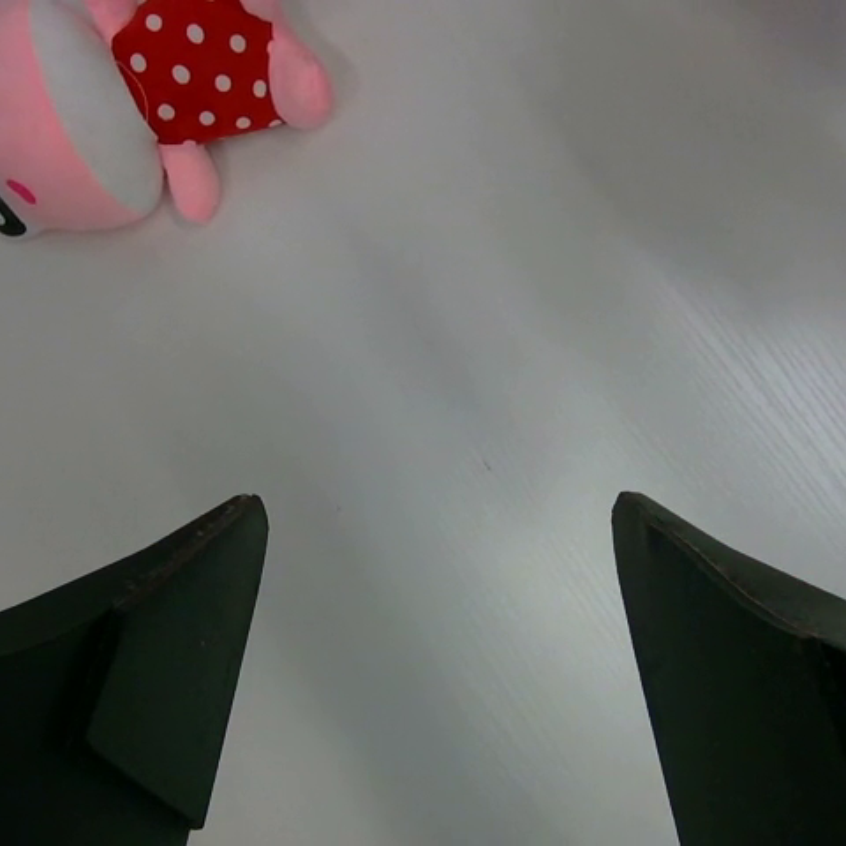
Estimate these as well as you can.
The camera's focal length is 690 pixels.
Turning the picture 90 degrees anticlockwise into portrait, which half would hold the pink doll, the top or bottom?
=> bottom
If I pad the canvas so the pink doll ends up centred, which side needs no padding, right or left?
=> right
